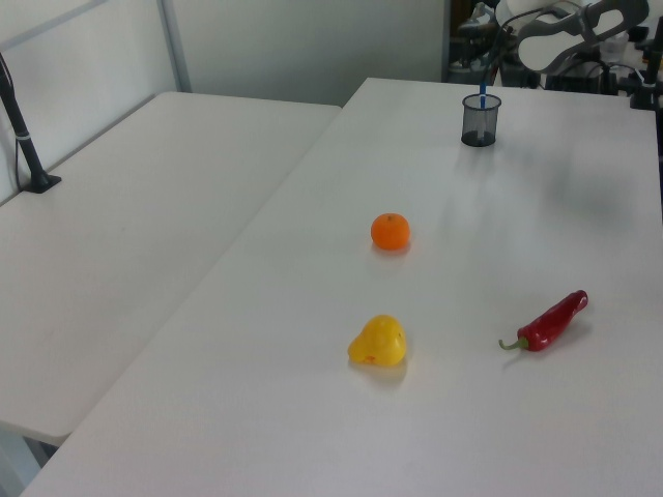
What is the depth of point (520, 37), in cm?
116.8
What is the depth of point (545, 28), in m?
1.120
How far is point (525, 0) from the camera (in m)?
1.189
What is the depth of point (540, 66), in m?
1.159
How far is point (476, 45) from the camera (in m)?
1.355
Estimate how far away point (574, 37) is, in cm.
108.4
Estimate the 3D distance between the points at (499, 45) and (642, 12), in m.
0.368
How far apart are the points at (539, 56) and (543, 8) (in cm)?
11.7
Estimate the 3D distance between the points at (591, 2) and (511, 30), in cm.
16.0
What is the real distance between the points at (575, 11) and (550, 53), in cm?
9.7
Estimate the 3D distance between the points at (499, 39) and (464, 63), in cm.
12.7
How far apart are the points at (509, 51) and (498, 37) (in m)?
0.128
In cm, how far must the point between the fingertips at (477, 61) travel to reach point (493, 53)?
4.0
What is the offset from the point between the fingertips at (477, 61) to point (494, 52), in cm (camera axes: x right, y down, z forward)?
3.6, -1.6, -1.8
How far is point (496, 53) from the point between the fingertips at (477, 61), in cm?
4.8
